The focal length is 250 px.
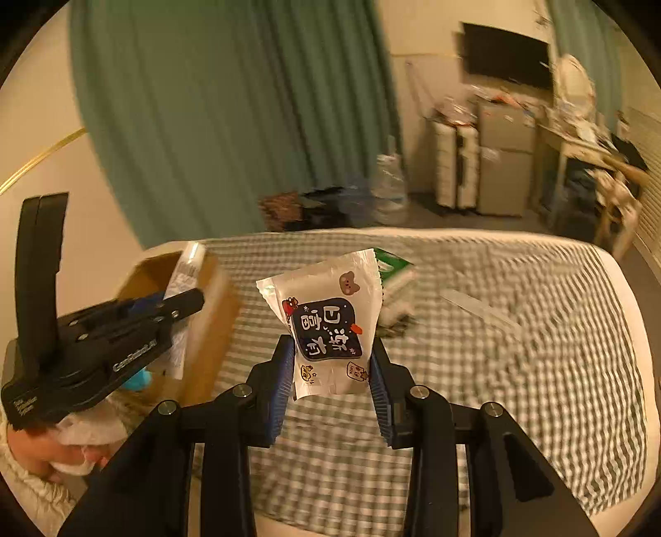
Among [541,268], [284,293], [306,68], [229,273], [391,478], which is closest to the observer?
[284,293]

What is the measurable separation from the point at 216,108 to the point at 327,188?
4.156ft

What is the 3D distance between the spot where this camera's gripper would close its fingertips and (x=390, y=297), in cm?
23.0

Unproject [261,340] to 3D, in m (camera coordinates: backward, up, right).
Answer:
(-0.414, -0.107, -0.116)

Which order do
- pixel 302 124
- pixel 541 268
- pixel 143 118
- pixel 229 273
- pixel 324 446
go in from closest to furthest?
pixel 324 446 → pixel 541 268 → pixel 229 273 → pixel 143 118 → pixel 302 124

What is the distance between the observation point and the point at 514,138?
106.9 centimetres

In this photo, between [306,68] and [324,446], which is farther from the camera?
[306,68]

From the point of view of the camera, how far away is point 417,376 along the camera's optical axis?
30.9 centimetres

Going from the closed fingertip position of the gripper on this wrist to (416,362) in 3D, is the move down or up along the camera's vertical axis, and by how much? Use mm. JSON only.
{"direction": "down", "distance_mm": 81}

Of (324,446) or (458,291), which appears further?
(458,291)

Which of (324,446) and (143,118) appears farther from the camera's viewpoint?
(143,118)

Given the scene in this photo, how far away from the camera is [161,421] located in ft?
0.17

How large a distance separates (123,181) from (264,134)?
114.8cm

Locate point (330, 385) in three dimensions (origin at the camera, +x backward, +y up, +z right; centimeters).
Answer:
(-11.3, -5.0, 0.0)

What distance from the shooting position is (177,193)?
36.91 inches

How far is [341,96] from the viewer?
5.176 ft

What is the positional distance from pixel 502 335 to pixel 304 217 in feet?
5.18

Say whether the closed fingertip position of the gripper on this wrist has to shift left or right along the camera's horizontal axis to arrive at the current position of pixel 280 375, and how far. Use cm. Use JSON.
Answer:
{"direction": "left", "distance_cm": 1.8}

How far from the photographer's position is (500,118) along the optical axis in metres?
1.03

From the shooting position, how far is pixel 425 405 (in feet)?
0.21

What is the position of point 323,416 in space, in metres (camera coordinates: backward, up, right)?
(-0.299, -0.181, -0.008)

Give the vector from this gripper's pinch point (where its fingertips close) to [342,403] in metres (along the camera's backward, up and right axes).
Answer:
(-0.179, -0.129, 0.015)

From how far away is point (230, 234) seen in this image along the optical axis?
4.224ft

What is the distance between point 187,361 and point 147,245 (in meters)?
0.81

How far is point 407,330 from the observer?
1.197 ft

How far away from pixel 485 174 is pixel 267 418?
1722 mm

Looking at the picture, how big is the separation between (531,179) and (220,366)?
214.1 centimetres
